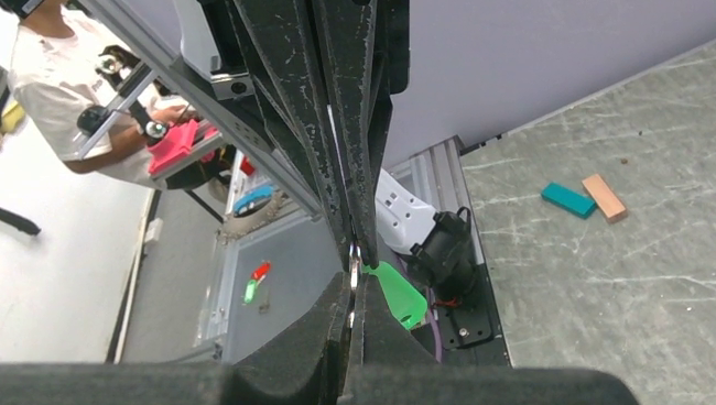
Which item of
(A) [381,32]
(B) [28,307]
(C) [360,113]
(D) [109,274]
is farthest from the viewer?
(D) [109,274]

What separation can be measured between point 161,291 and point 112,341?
1.176 feet

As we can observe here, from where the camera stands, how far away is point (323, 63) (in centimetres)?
14.0

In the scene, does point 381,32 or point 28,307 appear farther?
point 28,307

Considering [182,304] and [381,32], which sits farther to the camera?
[182,304]

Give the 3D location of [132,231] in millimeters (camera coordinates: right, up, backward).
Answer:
(-1391, -184, -2991)

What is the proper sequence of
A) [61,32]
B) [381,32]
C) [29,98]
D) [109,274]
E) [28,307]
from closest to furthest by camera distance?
[381,32] < [29,98] < [61,32] < [28,307] < [109,274]

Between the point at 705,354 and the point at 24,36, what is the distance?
1607 mm

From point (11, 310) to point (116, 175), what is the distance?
1.208 m

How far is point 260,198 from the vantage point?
3.600ft

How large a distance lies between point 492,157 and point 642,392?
1.389 feet

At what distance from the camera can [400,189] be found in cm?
56.5

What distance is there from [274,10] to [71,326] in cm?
273.8

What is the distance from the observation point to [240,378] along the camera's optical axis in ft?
0.121

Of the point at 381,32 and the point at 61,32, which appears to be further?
the point at 61,32

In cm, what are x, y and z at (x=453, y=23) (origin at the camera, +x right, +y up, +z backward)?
(14.1, 26.3, -71.1)

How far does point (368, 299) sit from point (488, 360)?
53.7cm

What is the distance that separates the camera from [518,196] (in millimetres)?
723

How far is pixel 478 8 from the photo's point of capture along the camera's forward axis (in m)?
0.694

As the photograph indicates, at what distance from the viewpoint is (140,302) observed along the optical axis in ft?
8.661

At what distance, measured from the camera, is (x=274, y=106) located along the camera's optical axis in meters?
0.175

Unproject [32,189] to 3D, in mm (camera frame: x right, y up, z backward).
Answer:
(-1697, 64, -2537)

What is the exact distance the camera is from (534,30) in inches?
28.22
